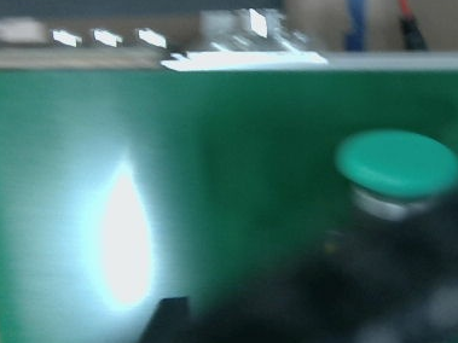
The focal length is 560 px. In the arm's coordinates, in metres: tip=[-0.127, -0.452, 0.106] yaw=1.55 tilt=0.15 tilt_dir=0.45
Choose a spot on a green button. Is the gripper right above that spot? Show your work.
Green button: pixel (395, 164)
Spot straight below the gripper: (352, 308)
Gap right in the picture ≈ 0.019 m
Gap up in the picture ≈ 0.031 m
Picture right, in the arm's axes = (cos(yaw), sin(yaw)) = (cos(1.55), sin(1.55)) = (0.021, 1.000)
Picture up, in the arm's axes = (-sin(yaw), cos(yaw)) = (-1.000, 0.021)
Move = gap right * picture right + gap up * picture up = 0.019 * (0.021, 1.000) + 0.031 * (-1.000, 0.021) = (-0.031, 0.020) m
Goal = tip + move = (-0.127, -0.452) + (-0.031, 0.020) = (-0.158, -0.432) m
Distance to move = sqrt((-0.031)^2 + 0.020^2) = 0.037 m
Lined up (within 0.02 m)? 0.037 >= 0.02, so no
